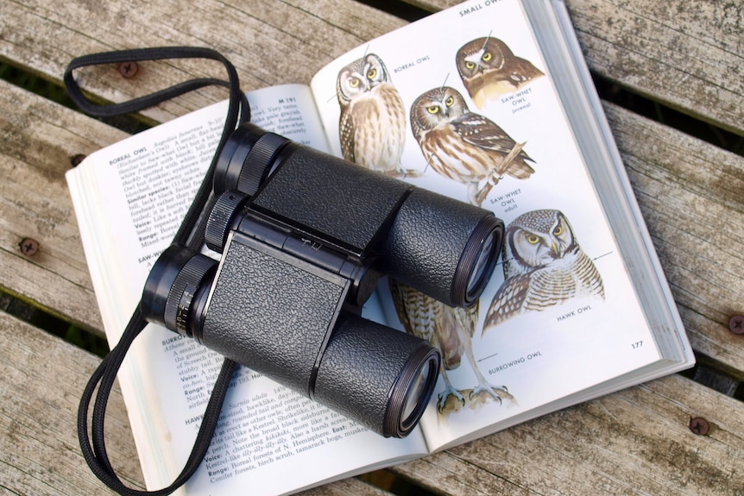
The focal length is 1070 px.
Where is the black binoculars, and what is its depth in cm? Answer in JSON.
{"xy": [321, 276], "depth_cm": 44.8}
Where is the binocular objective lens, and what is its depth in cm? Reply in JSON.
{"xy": [418, 394], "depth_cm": 46.0}
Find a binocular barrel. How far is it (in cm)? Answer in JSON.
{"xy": [296, 335], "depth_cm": 44.7}
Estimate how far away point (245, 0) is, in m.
0.545
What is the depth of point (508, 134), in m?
0.496
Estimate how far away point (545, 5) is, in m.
0.510
